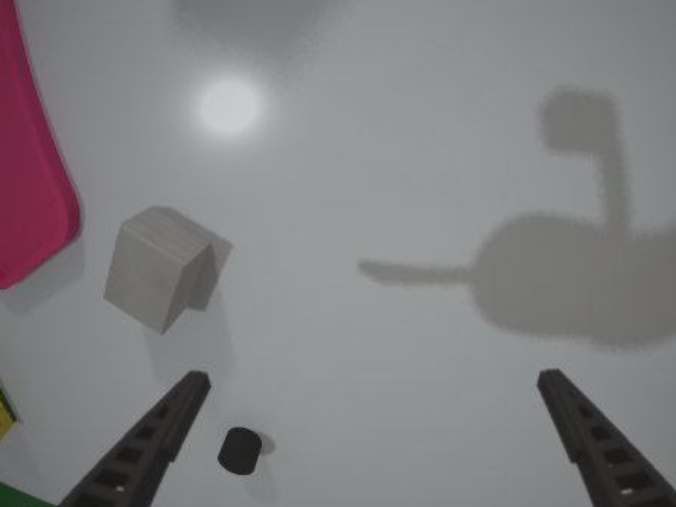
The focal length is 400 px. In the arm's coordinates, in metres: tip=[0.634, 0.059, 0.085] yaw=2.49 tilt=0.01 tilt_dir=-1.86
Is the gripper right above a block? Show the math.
Block: pixel (154, 268)
Where the gripper would land: (378, 252)
Offset right in the picture ≈ -0.103 m
Offset up in the picture ≈ 0.007 m (measured in the arm's xy plane; from this camera angle, the point appears below the landing spot)
Picture right, in the arm's axes = (cos(yaw), sin(yaw)) = (cos(2.49), sin(2.49)) = (-0.795, 0.606)
Picture up, in the arm's axes = (-sin(yaw), cos(yaw)) = (-0.606, -0.795)
Move = offset right * picture right + offset up * picture up = -0.103 * (-0.795, 0.606) + 0.007 * (-0.606, -0.795) = (0.078, -0.068) m
New position = tip + move = (0.634, 0.059) + (0.078, -0.068) = (0.712, -0.009) m
Length of the move = sqrt(0.078^2 + (-0.068)^2) = 0.103 m
Lined up (within 0.02 m)? 0.103 >= 0.02, so no
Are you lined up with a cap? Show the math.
Cap: pixel (239, 451)
Where the gripper would land: (378, 252)
Offset right in the picture ≈ -0.091 m
Offset up in the picture ≈ -0.125 m
Picture right, in the arm's axes = (cos(yaw), sin(yaw)) = (cos(2.49), sin(2.49)) = (-0.795, 0.606)
Picture up, in the arm's axes = (-sin(yaw), cos(yaw)) = (-0.606, -0.795)
Move = offset right * picture right + offset up * picture up = -0.091 * (-0.795, 0.606) + (-0.125) * (-0.606, -0.795) = (0.148, 0.044) m
New position = tip + move = (0.634, 0.059) + (0.148, 0.044) = (0.782, 0.103) m
Length of the move = sqrt(0.148^2 + 0.044^2) = 0.154 m
Lined up (within 0.02 m)? 0.154 >= 0.02, so no
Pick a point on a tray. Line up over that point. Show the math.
Tray: pixel (3, 153)
Where the gripper would land: (378, 252)
Offset right in the picture ≈ -0.238 m
Offset up in the picture ≈ 0.079 m
Picture right, in the arm's axes = (cos(yaw), sin(yaw)) = (cos(2.49), sin(2.49)) = (-0.795, 0.606)
Picture up, in the arm's axes = (-sin(yaw), cos(yaw)) = (-0.606, -0.795)
Move = offset right * picture right + offset up * picture up = -0.238 * (-0.795, 0.606) + 0.079 * (-0.606, -0.795) = (0.141, -0.207) m
New position = tip + move = (0.634, 0.059) + (0.141, -0.207) = (0.775, -0.148) m
Length of the move = sqrt(0.141^2 + (-0.207)^2) = 0.250 m
Lined up to begin with (within 0.02 m)? 0.250 >= 0.02, so no
